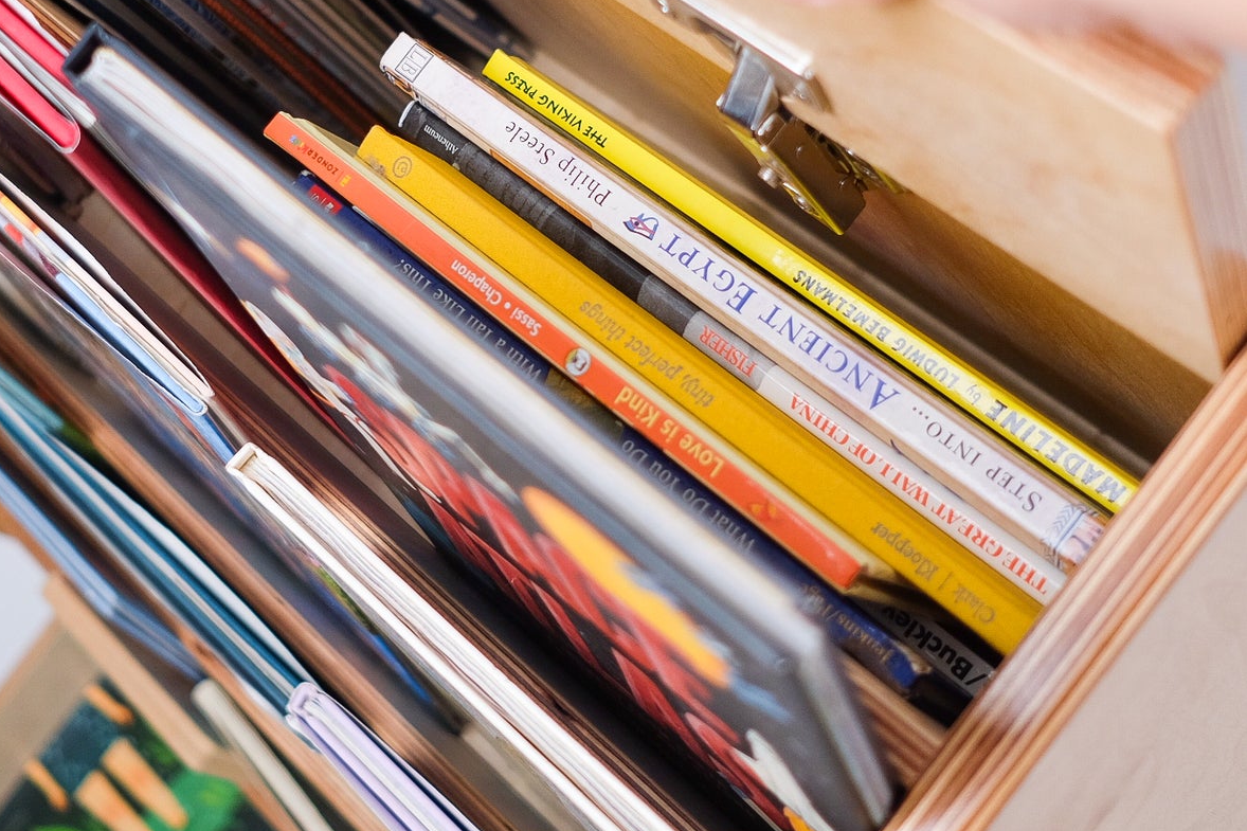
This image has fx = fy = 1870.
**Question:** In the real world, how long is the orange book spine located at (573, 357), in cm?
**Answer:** about 23.8 centimeters

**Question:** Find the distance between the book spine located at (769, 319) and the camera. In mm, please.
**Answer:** about 588 millimeters

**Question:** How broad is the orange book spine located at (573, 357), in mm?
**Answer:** about 11 millimeters

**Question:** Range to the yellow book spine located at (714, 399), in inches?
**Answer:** about 23.3 inches

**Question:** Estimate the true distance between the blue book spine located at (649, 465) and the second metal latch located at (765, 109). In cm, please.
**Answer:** about 13.2 centimeters

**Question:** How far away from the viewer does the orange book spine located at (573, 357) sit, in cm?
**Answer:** about 59.8 centimeters

